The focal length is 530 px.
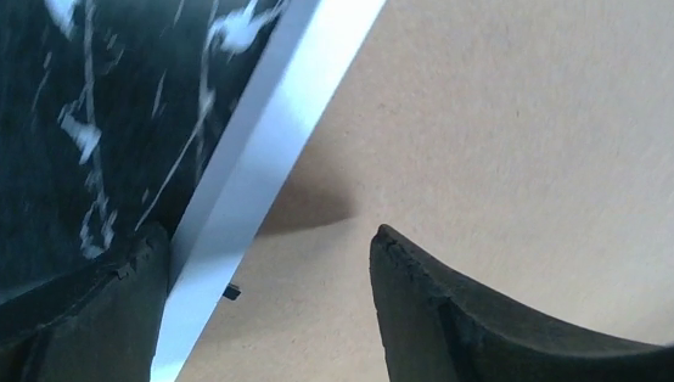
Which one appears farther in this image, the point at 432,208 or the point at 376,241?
the point at 432,208

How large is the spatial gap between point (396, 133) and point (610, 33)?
82 mm

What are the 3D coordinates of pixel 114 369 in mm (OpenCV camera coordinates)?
(-42, 34, 96)

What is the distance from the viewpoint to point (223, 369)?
0.17 m

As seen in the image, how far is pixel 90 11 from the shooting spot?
0.11 metres

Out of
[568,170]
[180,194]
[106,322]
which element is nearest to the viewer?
[106,322]

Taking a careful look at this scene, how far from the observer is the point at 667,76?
20.5 cm

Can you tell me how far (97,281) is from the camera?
0.308ft

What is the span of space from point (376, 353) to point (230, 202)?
0.10 m

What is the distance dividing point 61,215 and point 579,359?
121 millimetres

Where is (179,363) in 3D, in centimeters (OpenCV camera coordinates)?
(-4.9, 5.3, 16.0)

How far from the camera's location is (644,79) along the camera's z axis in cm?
20.0

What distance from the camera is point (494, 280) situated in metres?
0.22

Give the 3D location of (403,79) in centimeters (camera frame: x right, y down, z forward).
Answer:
(1.8, -3.1, 14.8)

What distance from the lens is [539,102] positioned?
180 mm

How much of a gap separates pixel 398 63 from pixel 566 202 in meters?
0.11

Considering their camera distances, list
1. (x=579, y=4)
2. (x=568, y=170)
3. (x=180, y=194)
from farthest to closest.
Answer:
(x=568, y=170) → (x=579, y=4) → (x=180, y=194)

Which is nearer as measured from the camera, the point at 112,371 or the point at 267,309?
the point at 112,371

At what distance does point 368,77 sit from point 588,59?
84mm

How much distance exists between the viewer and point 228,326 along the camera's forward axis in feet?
0.54

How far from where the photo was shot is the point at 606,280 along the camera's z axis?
10.38 inches

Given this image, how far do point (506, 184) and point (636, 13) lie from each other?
0.225 ft

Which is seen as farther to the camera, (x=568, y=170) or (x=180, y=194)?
(x=568, y=170)
